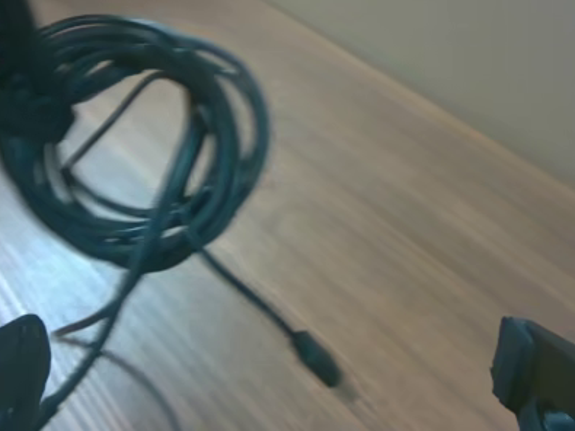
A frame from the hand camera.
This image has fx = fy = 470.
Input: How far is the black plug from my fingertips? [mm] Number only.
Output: 268
